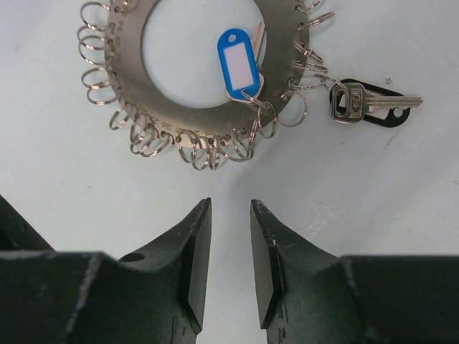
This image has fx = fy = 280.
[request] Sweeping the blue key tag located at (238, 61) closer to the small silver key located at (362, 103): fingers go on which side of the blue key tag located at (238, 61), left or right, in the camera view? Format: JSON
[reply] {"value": "left"}
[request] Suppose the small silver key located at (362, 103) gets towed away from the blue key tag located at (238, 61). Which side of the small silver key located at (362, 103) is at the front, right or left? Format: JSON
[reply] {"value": "right"}
